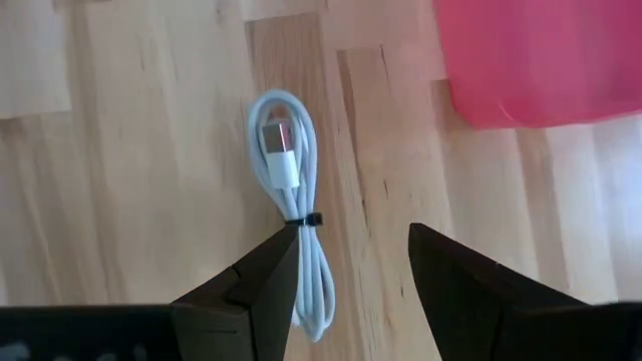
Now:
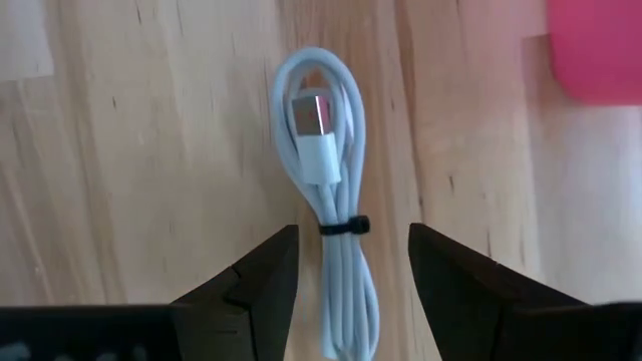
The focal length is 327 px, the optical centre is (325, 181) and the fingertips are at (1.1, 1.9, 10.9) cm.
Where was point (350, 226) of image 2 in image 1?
[307, 220]
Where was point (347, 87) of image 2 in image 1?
[302, 117]
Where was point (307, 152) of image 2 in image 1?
[274, 165]
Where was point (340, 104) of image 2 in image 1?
[298, 129]
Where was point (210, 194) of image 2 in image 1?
[197, 201]
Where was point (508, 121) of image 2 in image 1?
[424, 140]
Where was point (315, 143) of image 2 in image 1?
[280, 158]
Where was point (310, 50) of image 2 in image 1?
[275, 92]
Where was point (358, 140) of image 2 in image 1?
[312, 155]
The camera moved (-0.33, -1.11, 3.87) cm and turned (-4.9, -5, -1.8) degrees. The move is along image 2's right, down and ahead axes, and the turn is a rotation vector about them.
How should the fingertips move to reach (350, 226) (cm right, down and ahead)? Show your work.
Same point in image 1: (307, 220)
Lens distortion: small
With the camera's turn undone = (307, 220) rotated by (4.9, 5, 1.8) degrees = (335, 192)
Disparity in y = 192 − 226 = -34 px
Pixels from centre = 192 − 181 = 11 px
Depth = (focal length × move down − pixels from centre × move ahead) ÷ disparity = (327 × (-1.11) − 11 × 3.87) ÷ (-34) = (-362.97 − 42.57) ÷ (-34) = -405.54 ÷ (-34) = 11.9 cm
Right of the camera = (x − centre x) × depth ÷ focal length = (350 − 325) × 11.9 ÷ 327 = 0.9 cm
Down from the camera = (y − centre y) × depth ÷ focal length = (226 − 181) × 11.9 ÷ 327 = 1.6 cm
Offset = (right, down, depth) − fingertips = (0.9, 1.6, 11.9) − (1.1, 1.9, 10.9) = (-0.2, -0.3, 1.0) cm
Between the fingers? maybe
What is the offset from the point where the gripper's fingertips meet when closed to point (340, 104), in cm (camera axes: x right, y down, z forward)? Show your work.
Same point in image 1: (298, 129)
Lens distortion: small
With the camera's turn undone = (298, 129) rotated by (4.9, 5, 1.8) degrees = (329, 100)
Disparity in x = 329 − 340 = -11 px
Pixels from centre = 329 − 325 = 4 px
Depth = (focal length × move right − pixels from centre × move ahead) ÷ disparity = (327 × (-0.33) − 4 × 3.87) ÷ (-11) = (-107.91 − 15.48) ÷ (-11) = -123.39 ÷ (-11) = 11.2 cm
Right of the camera = (x − centre x) × depth ÷ focal length = (340 − 325) × 11.2 ÷ 327 = 0.5 cm
Down from the camera = (y − centre y) × depth ÷ focal length = (104 − 181) × 11.2 ÷ 327 = -2.6 cm
Offset = (right, down, depth) − fingertips = (0.5, -2.6, 11.2) − (1.1, 1.9, 10.9) = (-0.6, -4.5, 0.3) cm
Between the fingers? no
